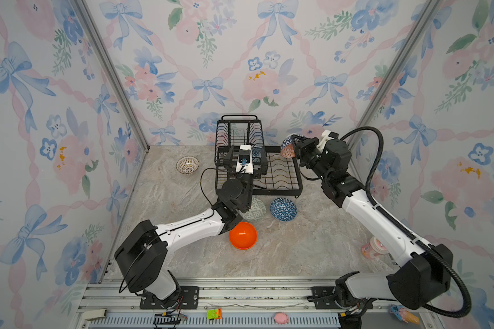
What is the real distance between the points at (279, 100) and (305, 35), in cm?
28.4
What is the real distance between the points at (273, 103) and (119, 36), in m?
0.700
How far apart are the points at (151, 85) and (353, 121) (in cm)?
101.9
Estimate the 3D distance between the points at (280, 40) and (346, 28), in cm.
24.3
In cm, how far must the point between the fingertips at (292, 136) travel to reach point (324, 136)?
10.6
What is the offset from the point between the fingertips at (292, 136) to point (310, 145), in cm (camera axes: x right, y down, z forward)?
2.9, 4.2, -9.3
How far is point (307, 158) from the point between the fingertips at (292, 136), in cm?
12.5
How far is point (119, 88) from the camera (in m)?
0.947
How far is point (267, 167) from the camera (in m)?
0.656
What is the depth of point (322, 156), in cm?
58.7
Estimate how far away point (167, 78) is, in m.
0.950
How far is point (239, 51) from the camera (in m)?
0.868
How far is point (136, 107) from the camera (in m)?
1.056
